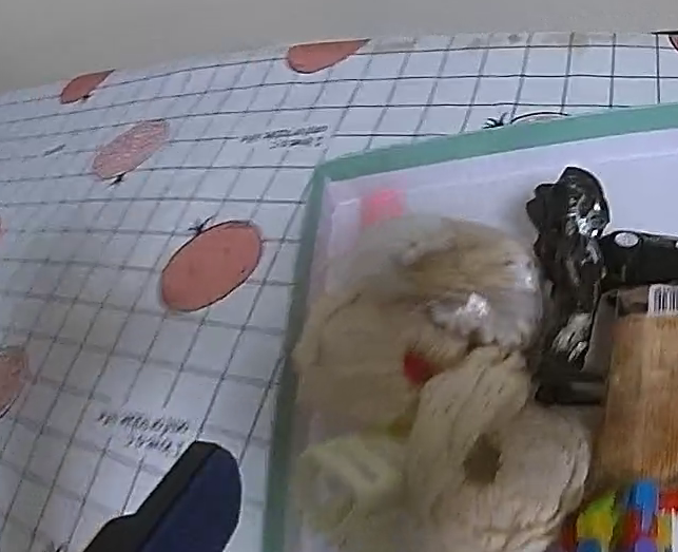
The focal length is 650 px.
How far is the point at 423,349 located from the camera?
9.25 inches

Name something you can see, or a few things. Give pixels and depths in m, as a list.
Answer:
- multicoloured block toy (619, 544): 0.182 m
- tan cylinder (654, 389): 0.210 m

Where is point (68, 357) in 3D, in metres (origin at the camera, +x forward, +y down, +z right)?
(0.386, 0.051, -0.175)

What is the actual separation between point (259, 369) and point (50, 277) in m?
0.215

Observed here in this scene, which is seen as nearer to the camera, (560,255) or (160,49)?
(560,255)

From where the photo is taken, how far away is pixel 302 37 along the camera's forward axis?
563mm

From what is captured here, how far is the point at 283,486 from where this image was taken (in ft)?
0.883

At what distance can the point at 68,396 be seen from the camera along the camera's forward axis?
14.39 inches

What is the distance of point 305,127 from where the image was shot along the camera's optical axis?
0.438 metres

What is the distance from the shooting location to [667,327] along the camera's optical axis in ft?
0.717

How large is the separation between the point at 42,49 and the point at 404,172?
1.980 ft

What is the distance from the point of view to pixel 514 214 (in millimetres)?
322

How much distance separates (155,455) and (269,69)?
1.038 feet

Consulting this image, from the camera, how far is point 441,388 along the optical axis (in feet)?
0.723

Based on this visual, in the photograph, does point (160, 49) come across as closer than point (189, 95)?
No

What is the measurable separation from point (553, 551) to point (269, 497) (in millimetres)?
115

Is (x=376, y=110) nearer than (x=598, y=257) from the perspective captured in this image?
No

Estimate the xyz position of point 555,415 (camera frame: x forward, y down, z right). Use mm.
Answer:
(229, 53, 79)
